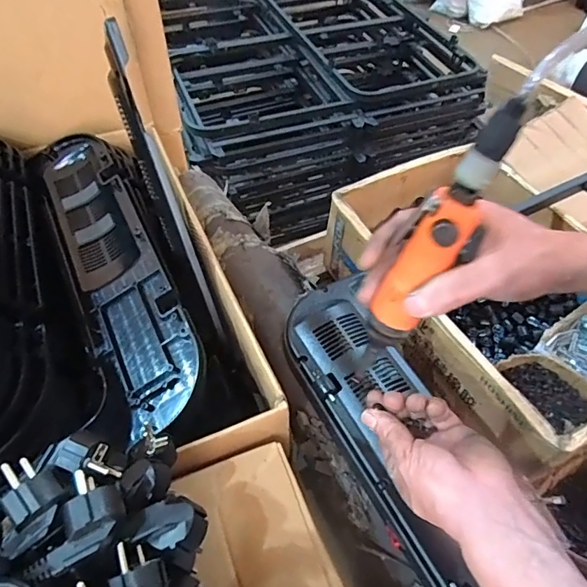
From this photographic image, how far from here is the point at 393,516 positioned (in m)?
0.456

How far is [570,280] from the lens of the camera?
0.350 m

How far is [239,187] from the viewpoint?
1554 millimetres

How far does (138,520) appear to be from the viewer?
0.318 metres

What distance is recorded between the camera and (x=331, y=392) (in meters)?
0.519

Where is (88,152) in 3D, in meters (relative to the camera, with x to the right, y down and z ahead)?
(-0.290, -0.199, 0.661)

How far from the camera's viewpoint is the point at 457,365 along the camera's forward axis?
656 mm

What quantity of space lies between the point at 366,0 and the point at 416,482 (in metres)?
2.373

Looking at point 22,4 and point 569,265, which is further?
point 22,4

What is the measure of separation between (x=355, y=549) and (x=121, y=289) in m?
0.382

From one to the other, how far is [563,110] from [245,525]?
3.462 feet

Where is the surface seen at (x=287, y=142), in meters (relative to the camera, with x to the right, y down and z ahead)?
(-0.019, -0.479, 1.488)

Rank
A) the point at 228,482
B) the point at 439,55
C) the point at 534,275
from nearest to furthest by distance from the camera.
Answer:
the point at 534,275
the point at 228,482
the point at 439,55

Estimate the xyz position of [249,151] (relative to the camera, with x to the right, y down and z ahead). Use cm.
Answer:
(-13.7, -43.9, 144.6)

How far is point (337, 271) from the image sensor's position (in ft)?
2.904

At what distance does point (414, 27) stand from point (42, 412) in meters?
1.957

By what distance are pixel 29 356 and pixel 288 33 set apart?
1.742 meters

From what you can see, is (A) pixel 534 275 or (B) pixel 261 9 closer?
(A) pixel 534 275

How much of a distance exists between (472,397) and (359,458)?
0.244 m

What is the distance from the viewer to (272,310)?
2.119ft

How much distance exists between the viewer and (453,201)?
323 mm

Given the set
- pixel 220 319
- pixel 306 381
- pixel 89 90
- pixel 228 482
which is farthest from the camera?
pixel 89 90

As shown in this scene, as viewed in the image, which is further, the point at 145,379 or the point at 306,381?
the point at 306,381
